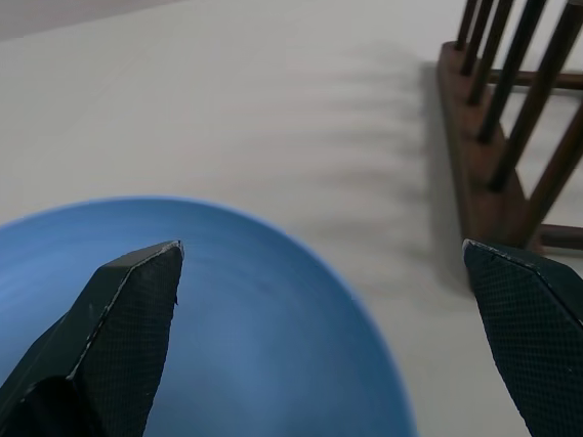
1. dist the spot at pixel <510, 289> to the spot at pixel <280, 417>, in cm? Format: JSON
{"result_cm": 8.4}
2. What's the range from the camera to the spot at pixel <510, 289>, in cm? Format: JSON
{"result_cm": 8.2}
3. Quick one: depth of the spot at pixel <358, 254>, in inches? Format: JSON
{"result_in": 7.2}
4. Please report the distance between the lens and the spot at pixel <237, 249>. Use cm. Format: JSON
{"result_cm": 16.9}
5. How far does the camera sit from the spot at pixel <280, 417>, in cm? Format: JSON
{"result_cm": 12.9}
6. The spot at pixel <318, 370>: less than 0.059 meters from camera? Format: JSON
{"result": false}
